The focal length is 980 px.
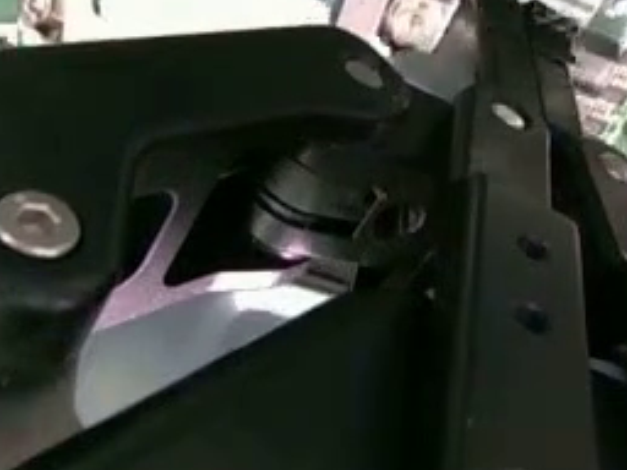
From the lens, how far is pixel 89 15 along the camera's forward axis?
0.646 ft

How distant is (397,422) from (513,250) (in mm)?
21

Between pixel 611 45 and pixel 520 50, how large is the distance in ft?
0.14

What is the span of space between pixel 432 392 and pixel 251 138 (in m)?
0.04

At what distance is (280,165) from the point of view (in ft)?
0.35

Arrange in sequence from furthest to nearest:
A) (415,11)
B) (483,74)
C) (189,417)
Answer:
(415,11) > (483,74) > (189,417)

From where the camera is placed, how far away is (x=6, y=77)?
0.284ft

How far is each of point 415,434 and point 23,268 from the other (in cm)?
3.1

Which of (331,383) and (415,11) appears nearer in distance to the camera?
(331,383)

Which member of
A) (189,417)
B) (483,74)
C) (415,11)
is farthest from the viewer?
(415,11)

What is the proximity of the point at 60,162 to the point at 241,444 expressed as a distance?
28 millimetres

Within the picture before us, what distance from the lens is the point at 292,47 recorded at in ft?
0.36

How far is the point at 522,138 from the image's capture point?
0.12m

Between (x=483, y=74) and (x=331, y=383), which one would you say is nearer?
(x=331, y=383)

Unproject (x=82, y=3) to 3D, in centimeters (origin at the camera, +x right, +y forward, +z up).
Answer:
(-4.6, 19.5, 4.6)

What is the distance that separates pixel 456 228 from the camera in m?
0.09

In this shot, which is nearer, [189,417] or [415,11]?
[189,417]

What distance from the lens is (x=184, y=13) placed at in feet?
0.63

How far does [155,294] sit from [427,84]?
49mm

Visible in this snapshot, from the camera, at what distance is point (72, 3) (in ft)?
0.64

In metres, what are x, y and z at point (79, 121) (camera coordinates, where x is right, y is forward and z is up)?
(-0.020, 0.086, 0.010)

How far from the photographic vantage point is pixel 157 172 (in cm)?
9.2

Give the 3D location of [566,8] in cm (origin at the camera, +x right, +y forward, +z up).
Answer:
(4.7, 17.5, 4.2)
